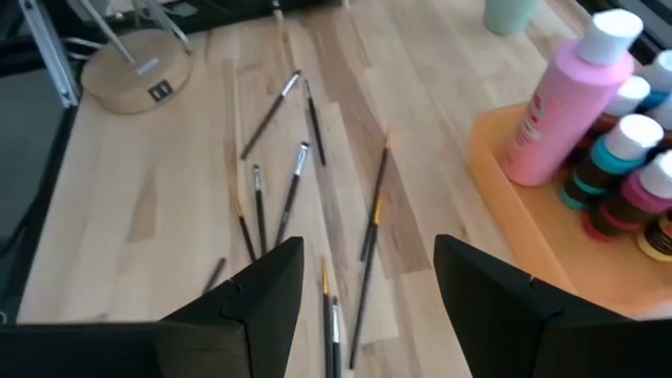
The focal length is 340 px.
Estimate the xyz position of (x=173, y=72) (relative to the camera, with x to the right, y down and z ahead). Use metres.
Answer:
(-0.232, -0.159, 0.462)

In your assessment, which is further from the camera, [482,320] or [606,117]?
[606,117]

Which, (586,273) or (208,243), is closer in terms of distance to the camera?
(586,273)

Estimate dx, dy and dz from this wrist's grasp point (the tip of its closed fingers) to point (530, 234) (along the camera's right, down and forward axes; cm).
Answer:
(13.4, 1.6, 15.0)

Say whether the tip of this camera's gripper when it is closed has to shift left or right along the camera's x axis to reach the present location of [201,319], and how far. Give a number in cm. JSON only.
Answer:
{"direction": "left", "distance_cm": 3.5}

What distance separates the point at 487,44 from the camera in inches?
17.68

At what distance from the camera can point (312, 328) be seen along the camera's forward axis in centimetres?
29.5

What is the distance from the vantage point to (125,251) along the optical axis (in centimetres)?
35.5

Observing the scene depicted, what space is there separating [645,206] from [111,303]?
463 mm

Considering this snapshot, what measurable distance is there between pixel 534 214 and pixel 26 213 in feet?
1.835

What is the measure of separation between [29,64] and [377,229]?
60.9 cm

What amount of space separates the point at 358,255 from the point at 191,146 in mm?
251

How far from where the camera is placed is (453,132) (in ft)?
1.256

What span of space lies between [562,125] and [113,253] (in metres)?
0.437

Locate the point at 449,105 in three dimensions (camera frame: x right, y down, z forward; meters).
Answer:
(0.127, -0.100, 0.404)

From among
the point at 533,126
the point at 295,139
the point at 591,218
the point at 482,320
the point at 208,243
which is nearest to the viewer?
the point at 482,320

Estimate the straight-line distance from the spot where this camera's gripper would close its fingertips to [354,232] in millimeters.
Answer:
228

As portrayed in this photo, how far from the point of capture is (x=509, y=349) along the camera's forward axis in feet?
0.220

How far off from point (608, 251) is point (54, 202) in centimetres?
58.8

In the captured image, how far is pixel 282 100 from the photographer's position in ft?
1.442

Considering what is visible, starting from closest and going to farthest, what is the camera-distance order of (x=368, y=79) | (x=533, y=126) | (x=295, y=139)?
(x=533, y=126) < (x=295, y=139) < (x=368, y=79)

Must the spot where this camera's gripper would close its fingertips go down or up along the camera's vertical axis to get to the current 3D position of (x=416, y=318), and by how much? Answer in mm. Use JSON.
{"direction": "down", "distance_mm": 92}

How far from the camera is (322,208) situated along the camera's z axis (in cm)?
35.4

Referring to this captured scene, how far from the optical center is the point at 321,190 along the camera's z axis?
0.364 m

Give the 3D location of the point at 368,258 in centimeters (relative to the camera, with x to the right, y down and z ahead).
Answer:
(2.4, 6.5, 32.0)

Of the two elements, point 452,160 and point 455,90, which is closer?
point 452,160

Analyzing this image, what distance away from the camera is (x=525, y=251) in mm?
284
